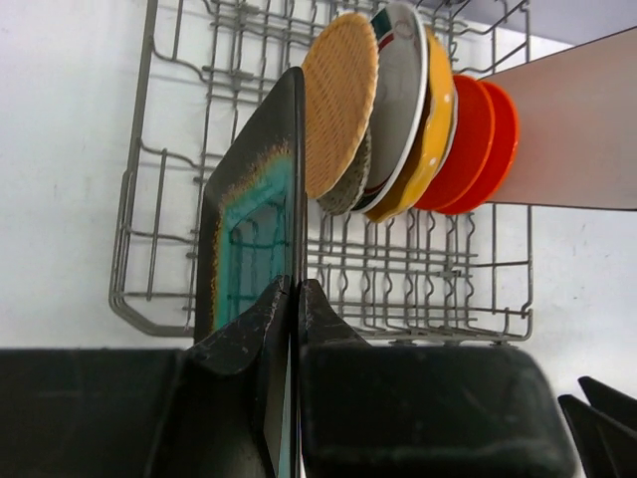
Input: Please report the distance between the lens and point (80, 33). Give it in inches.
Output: ~16.4 inches
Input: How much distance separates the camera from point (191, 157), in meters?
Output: ~0.435 meters
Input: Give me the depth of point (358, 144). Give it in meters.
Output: ~0.320 meters
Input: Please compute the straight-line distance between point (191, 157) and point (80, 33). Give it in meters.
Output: ~0.177 meters
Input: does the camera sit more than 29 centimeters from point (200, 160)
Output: yes
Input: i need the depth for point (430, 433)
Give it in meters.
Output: ~0.030 meters
